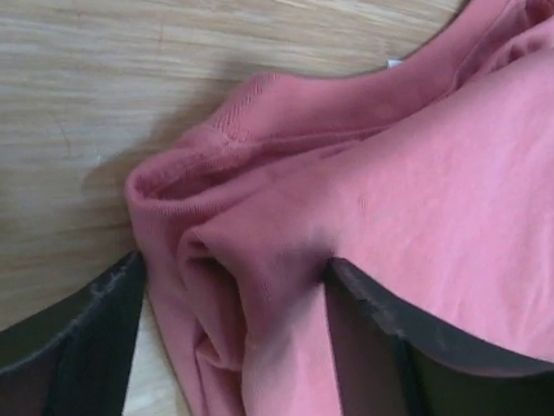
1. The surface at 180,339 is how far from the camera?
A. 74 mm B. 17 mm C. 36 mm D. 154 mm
D
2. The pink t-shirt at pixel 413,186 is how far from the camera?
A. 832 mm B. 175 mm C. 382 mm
B
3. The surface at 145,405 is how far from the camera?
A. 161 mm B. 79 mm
A
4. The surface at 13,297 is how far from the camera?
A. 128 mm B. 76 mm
A
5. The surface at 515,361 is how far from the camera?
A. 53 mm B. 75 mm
B
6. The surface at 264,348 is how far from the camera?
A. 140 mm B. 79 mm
A
